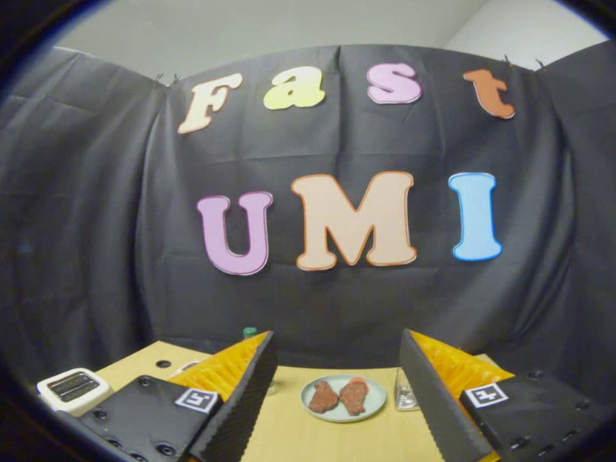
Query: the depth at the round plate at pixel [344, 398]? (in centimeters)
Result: About 45.2 cm.
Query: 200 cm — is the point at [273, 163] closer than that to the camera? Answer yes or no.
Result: Yes.
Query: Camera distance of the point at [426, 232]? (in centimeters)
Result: About 67.8 cm.
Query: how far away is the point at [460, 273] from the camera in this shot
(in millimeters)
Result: About 653 mm.
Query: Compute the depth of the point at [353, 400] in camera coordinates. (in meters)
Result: About 0.439 m.
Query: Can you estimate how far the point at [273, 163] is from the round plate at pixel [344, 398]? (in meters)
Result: About 0.787 m.
